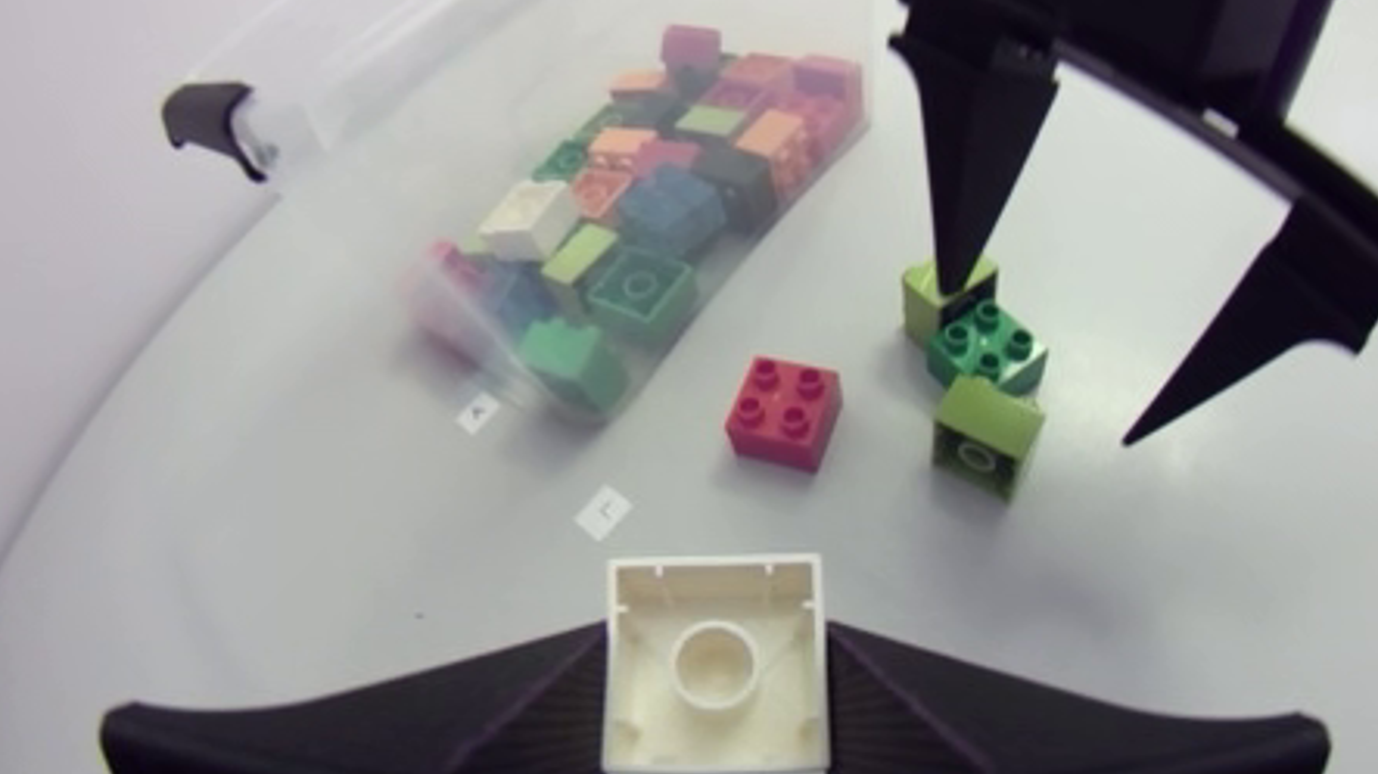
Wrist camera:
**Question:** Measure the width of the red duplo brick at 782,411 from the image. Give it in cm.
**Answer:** About 3.5 cm.

